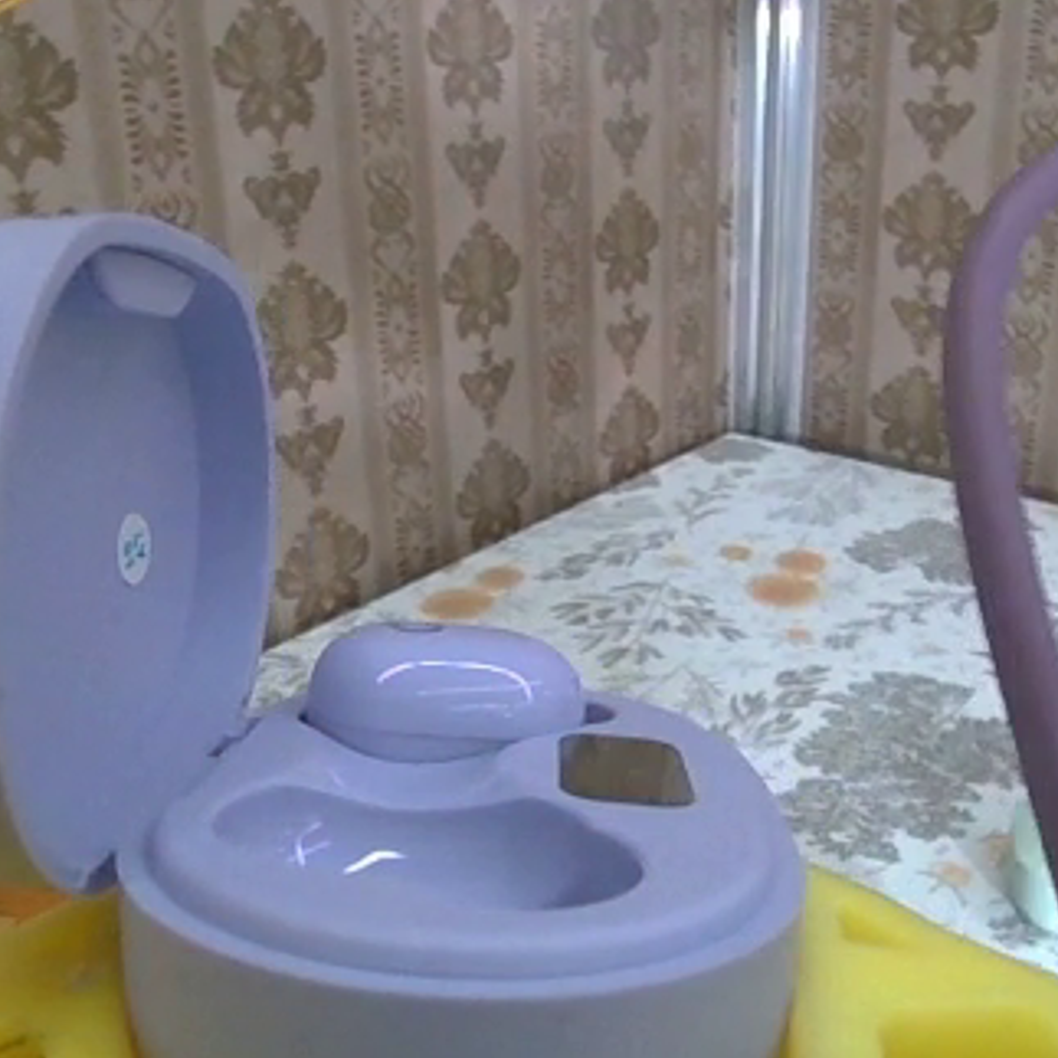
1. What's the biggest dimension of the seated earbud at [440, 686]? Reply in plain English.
Approximately 2.0 centimeters.
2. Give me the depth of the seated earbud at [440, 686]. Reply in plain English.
It's roughly 9.0 centimeters from the lens.
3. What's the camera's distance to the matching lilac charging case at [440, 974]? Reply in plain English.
The camera is 5.7 centimeters from the matching lilac charging case at [440, 974].
